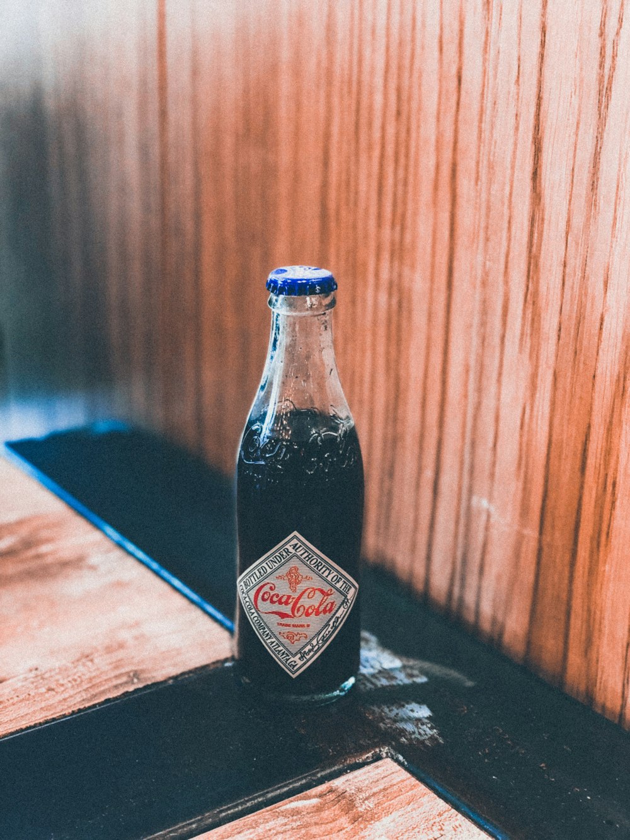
The estimated length of the bottle neck near (299, 365) is 6.4 cm.
The coca-cola bottle near (300, 507) measures 5.4 cm across.
Side to side, the width of the bottle neck near (299, 365) is about 3.2 cm.
